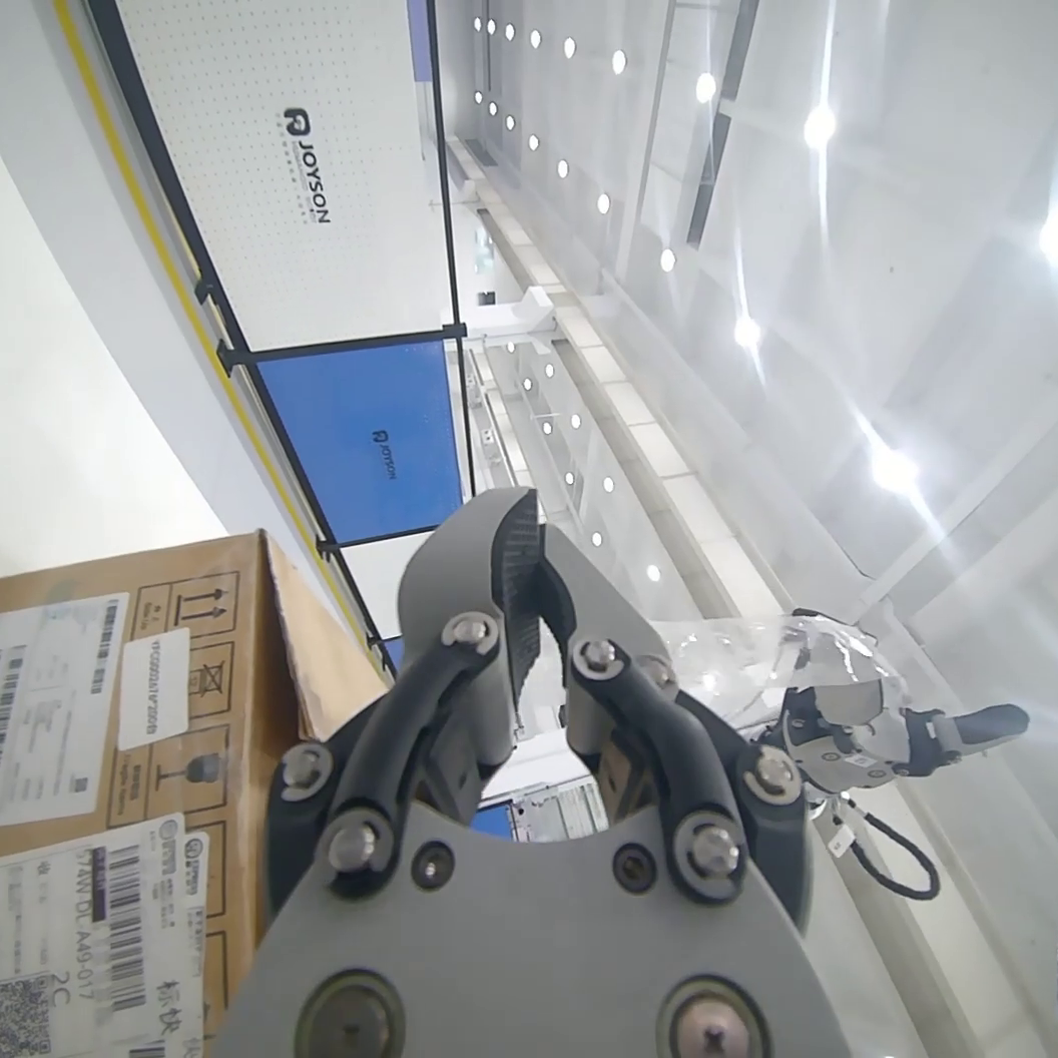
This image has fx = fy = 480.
Q: Estimate the blue panel's real width, not how big it looks in the image. Report lengths in m. Tell me briefly.
A: I'd say 0.94 m.
Q: Range to the blue panel? Report lengths in m. Tell me briefly.
A: About 2.76 m.
Q: i need the depth for the cardboard box
Report lengths in m. Tell me briefly.
A: It's 0.18 m away.
